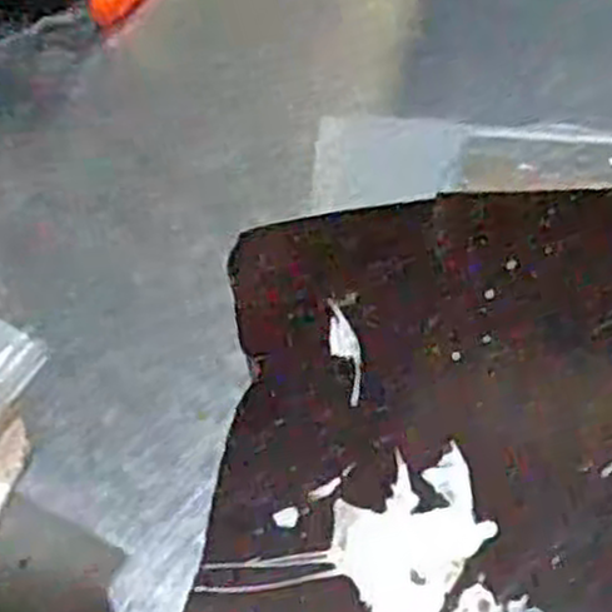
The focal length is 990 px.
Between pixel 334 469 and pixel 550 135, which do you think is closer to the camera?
pixel 334 469

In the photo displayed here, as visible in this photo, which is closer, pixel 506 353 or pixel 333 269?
pixel 506 353

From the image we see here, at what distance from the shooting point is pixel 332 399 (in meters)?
0.42

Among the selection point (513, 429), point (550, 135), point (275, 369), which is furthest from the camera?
point (550, 135)

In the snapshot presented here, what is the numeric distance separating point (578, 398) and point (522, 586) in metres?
0.09

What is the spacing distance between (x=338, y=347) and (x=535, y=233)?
0.11 meters

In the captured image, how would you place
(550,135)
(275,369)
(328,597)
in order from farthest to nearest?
1. (550,135)
2. (275,369)
3. (328,597)

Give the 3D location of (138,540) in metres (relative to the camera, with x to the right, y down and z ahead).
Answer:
(-0.083, 0.117, 0.497)

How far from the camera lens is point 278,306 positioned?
46.3 cm

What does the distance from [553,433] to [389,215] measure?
160 mm

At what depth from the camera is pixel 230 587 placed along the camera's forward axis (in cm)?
35.4

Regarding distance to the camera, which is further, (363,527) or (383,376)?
(383,376)

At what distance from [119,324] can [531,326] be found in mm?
243

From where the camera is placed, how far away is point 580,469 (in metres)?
0.37

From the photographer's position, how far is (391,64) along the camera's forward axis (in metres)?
0.74

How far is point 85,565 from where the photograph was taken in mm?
486

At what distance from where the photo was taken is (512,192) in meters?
0.49

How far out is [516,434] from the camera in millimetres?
387

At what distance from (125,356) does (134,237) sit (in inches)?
3.38

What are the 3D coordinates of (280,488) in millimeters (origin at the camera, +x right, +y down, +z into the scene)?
(-10, 72, 387)

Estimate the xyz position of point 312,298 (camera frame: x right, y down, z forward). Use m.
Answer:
(0.004, -0.003, 0.463)

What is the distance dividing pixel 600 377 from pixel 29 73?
1.473ft

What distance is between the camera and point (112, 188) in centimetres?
63.2
